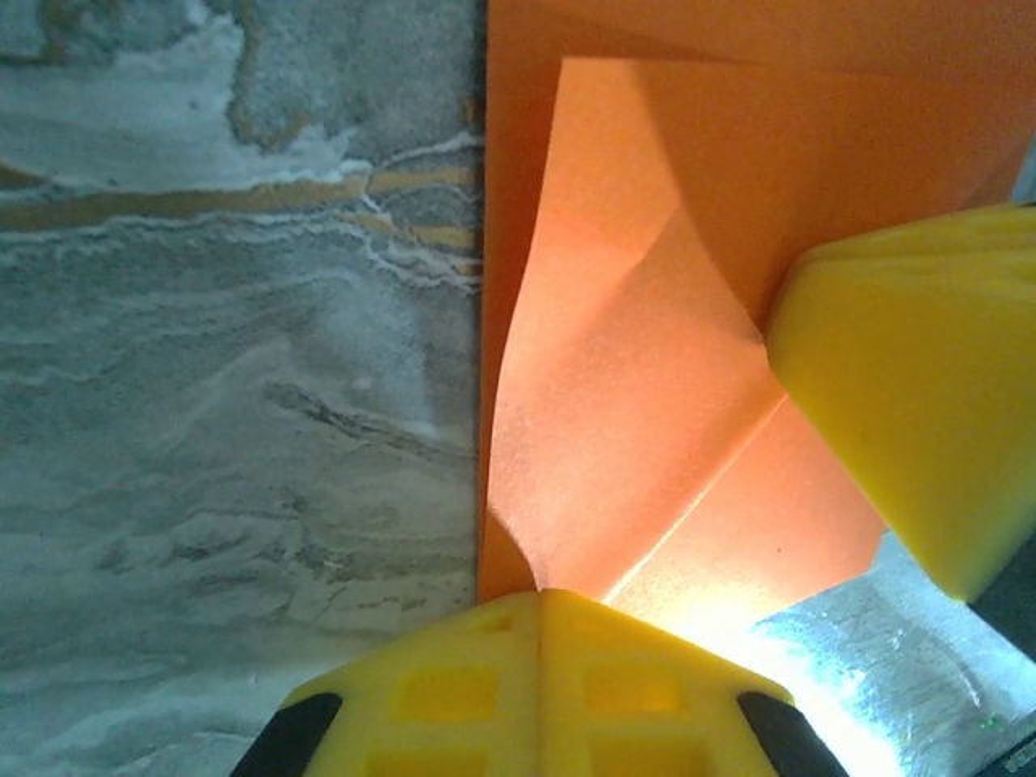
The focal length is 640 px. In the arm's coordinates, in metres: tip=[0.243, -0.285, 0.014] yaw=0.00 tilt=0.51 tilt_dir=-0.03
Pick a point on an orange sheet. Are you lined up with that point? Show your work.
Orange sheet: at (656, 481)
Spot straight below the gripper: (531, 623)
Gap right in the picture: about 0.020 m
Gap up in the picture: about 0.019 m
Picture right, in the arm's axes = (cos(yaw), sin(yaw)) = (cos(0.00), sin(0.00)) = (1.000, 0.000)
Picture up, in the arm's axes = (-sin(yaw), cos(yaw)) = (0.000, 1.000)
Move = gap right * picture right + gap up * picture up = 0.020 * (1.000, 0.000) + 0.019 * (0.000, 1.000) = (0.020, 0.019) m
New position = tip + move = (0.243, -0.285) + (0.020, 0.019) = (0.263, -0.266) m
Distance to move = sqrt(0.020^2 + 0.019^2) = 0.028 m
Lined up (within 0.02 m)? 0.028 >= 0.02, so no
